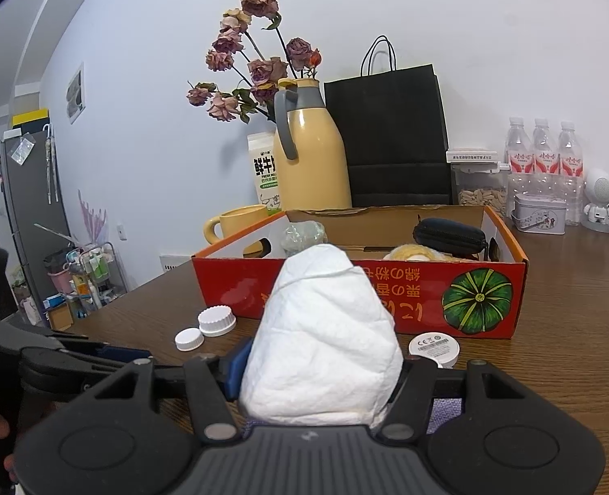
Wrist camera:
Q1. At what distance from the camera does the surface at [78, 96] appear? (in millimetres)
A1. 1367mm.

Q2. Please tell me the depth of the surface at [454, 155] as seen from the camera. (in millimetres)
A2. 471mm.

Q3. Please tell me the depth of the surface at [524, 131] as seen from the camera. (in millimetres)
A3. 478mm.

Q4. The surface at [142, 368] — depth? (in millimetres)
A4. 78mm.

